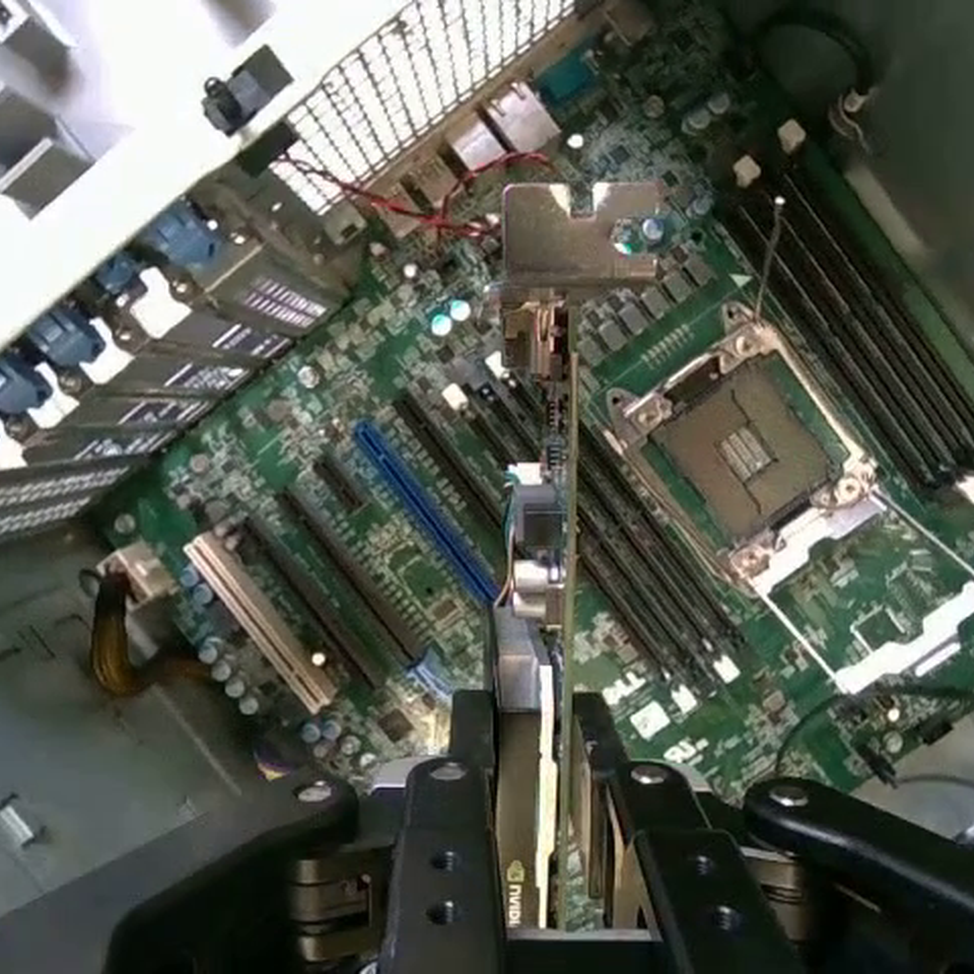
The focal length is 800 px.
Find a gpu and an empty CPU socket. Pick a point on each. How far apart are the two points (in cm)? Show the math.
Gpu: pixel (530, 591), depth ≈ 15.5 cm
Empty CPU socket: pixel (751, 457), depth ≈ 31.4 cm
Gap across the image ≈ 10.5 cm
Depth gap = 31.4 - 15.5 = 15.9 cm
Distance = sqrt(gap across the image^2 + depth gap^2) = sqrt(10.5^2 + 15.9^2) = 19.1 cm
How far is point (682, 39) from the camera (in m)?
0.300
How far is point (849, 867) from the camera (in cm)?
9.3
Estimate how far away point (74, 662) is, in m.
0.284
